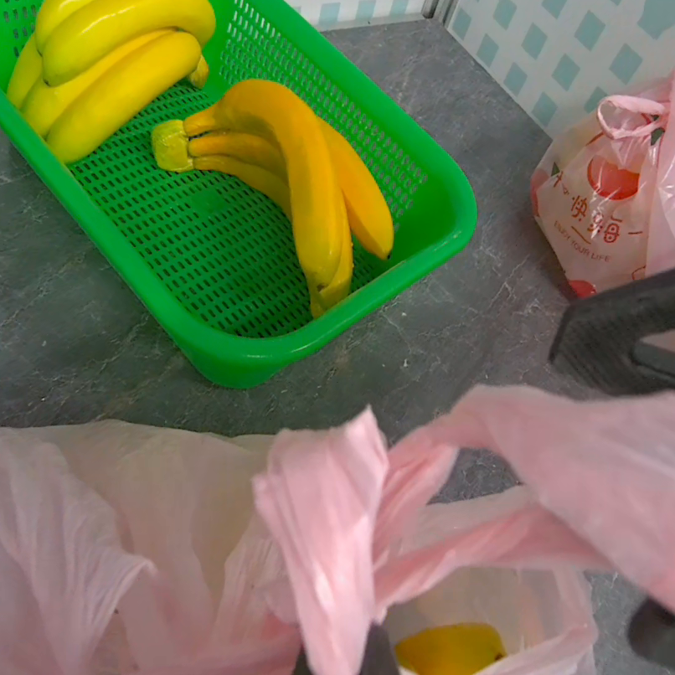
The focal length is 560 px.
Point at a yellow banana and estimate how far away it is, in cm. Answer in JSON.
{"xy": [160, 4], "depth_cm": 43.3}
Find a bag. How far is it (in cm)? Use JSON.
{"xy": [646, 182], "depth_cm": 46.0}
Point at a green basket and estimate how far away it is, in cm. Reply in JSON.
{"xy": [193, 238], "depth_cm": 45.6}
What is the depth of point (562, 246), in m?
0.532
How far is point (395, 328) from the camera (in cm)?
47.3
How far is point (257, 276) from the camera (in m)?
0.456
